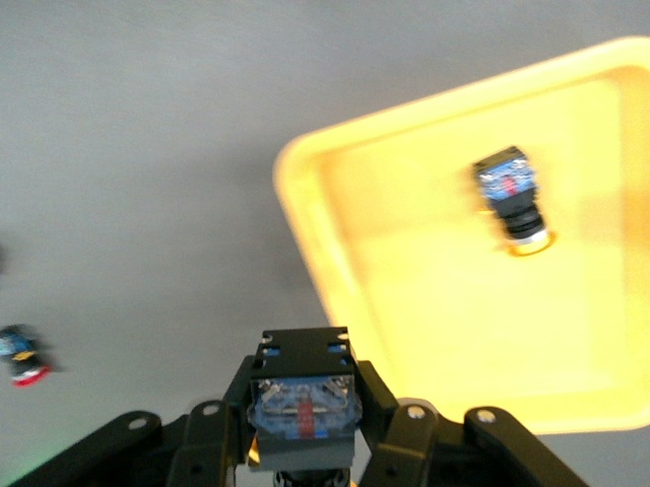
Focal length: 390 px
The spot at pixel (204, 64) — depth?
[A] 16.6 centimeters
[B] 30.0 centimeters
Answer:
B
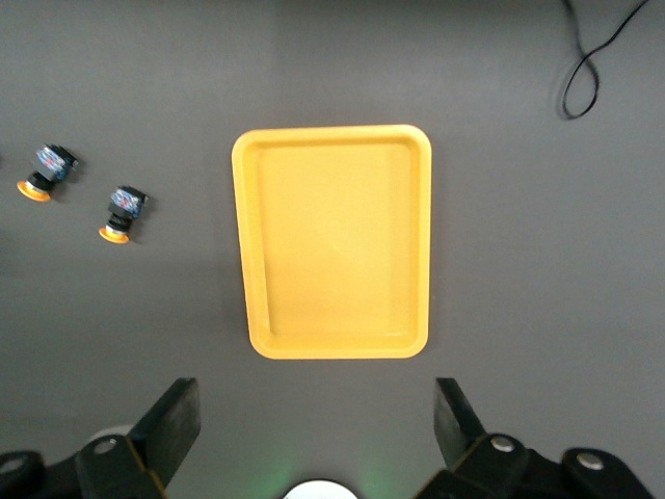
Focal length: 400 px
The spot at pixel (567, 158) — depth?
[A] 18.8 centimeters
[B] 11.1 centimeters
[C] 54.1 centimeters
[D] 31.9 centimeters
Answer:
C
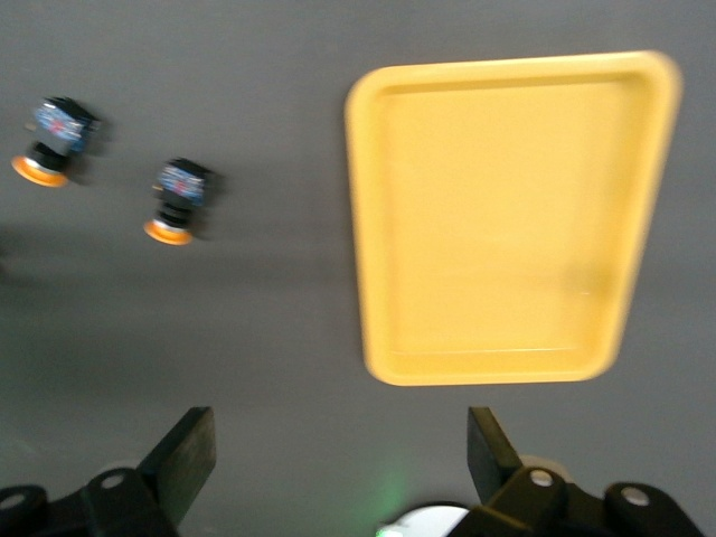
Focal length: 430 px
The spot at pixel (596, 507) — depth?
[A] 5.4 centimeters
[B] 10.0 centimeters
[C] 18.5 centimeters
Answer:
B
